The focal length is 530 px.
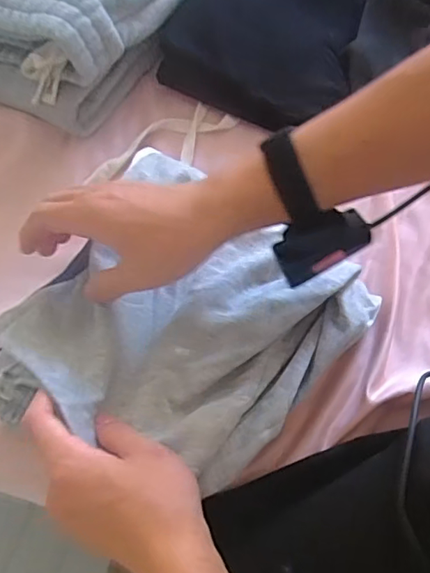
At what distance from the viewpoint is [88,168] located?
579 mm

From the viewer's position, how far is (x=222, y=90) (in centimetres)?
58.1

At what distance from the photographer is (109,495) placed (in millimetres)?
298

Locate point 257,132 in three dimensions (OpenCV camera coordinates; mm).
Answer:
(51, -155, 580)

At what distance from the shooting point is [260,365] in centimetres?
41.1

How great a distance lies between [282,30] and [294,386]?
39.3 centimetres

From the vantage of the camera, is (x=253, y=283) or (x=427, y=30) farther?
(x=427, y=30)

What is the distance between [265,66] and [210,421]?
0.377 m

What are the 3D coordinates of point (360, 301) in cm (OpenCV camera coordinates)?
(12.6, 1.5, 44.0)

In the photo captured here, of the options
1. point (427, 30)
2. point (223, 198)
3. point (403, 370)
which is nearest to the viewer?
point (223, 198)

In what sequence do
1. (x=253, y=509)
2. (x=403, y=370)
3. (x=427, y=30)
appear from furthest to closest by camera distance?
1. (x=427, y=30)
2. (x=403, y=370)
3. (x=253, y=509)

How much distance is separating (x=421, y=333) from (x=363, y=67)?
0.278 m

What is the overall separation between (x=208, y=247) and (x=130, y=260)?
0.173 feet

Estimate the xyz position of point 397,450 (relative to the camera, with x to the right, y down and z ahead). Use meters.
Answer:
(0.149, 0.134, 0.399)

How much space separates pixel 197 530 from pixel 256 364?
0.147m

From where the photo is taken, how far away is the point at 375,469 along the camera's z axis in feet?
1.307

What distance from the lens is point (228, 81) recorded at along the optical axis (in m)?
0.576

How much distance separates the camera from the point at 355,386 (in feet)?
1.484

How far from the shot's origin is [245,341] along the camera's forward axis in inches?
15.84

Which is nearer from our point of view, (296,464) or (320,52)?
(296,464)

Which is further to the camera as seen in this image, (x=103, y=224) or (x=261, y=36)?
(x=261, y=36)

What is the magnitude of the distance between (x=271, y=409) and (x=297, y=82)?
33.7 centimetres

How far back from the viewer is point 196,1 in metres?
0.608
